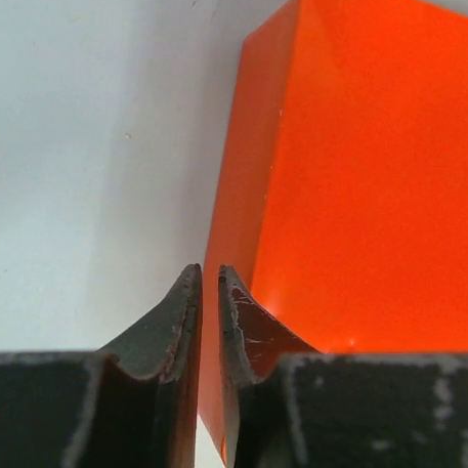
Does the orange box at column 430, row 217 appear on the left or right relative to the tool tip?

right

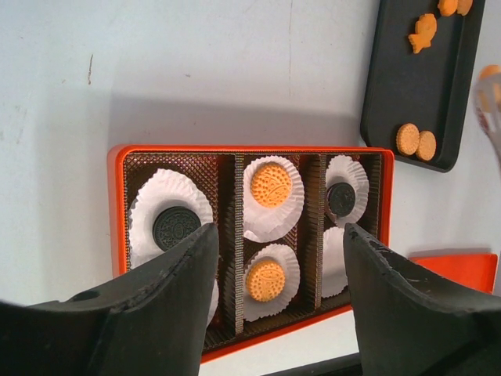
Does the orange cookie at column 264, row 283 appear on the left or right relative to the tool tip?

left

